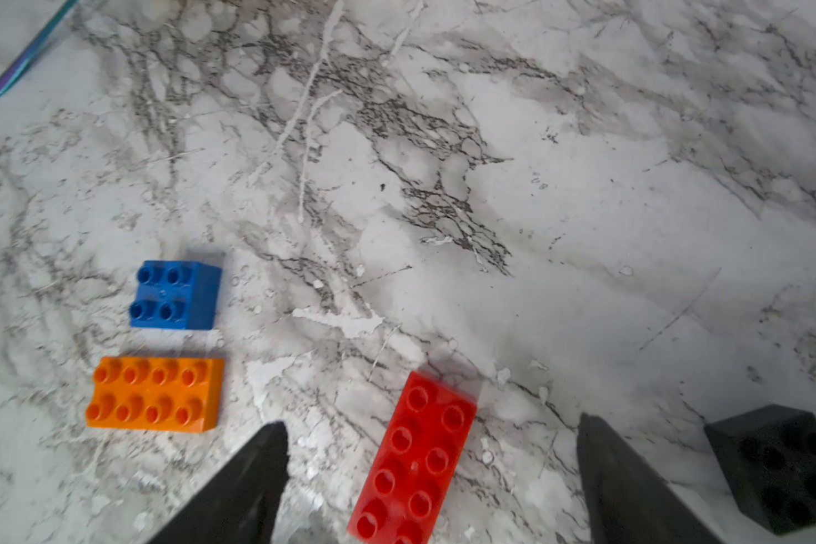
If a pan meant to centre the black brick seen at [780, 468] went the wrong way, which edge of the view would the black brick seen at [780, 468] drift toward, right or left?
[a] right [b] left
a
Which side of the red brick seen at [411, 470] is the black brick seen at [780, 468] not on, right or left?
[a] right [b] left
b
